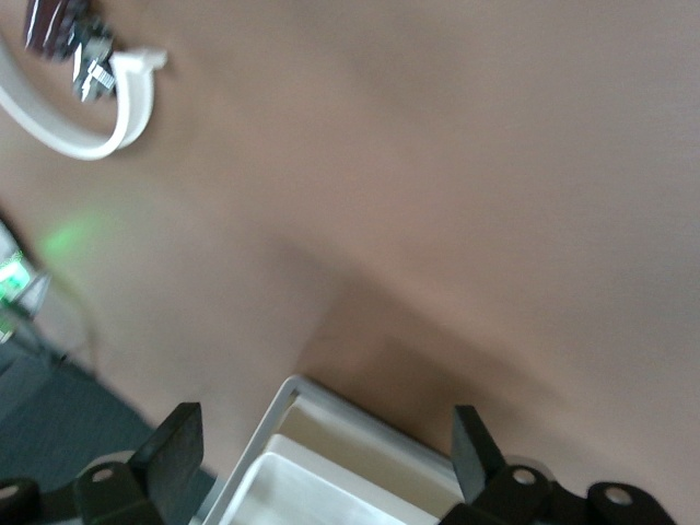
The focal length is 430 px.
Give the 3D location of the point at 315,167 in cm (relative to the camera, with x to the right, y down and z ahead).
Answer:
(-2.7, -7.1, 30.3)

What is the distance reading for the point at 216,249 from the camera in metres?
0.398

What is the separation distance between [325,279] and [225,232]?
0.099 m

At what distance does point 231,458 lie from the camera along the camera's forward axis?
69.6cm

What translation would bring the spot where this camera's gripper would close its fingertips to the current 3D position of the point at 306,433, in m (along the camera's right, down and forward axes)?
(-0.040, 0.116, 0.288)

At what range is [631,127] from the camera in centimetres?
21.7

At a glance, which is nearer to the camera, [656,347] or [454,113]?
[454,113]

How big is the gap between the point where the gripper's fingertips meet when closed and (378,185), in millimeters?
177

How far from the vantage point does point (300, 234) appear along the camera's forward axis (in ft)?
1.137

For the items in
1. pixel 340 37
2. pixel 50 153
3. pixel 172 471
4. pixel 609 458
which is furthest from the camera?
pixel 50 153

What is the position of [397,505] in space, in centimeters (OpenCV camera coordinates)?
(4.5, 24.1, 42.5)

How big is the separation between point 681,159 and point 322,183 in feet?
0.700

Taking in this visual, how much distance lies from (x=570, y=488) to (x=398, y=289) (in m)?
0.278

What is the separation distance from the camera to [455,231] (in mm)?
292

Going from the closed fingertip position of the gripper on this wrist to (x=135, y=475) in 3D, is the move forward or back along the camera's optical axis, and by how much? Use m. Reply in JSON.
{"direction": "back", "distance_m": 0.057}

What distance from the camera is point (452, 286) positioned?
321mm

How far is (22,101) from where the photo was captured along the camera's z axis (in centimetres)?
35.9

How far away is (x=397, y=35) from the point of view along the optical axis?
23.2 centimetres

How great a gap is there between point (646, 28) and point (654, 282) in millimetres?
147

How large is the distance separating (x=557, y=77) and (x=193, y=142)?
0.257 m

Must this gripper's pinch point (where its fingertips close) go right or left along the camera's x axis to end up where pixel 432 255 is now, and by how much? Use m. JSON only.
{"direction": "right", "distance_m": 0.068}

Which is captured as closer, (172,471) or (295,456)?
(172,471)

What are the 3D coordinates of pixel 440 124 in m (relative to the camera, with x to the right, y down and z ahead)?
(0.052, -0.085, 0.253)

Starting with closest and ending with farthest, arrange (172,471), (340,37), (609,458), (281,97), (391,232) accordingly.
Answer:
(172,471) < (340,37) < (281,97) < (391,232) < (609,458)

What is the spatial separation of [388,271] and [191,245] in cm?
19.8

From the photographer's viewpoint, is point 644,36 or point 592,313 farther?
point 592,313

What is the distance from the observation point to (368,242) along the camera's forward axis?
32.6 centimetres
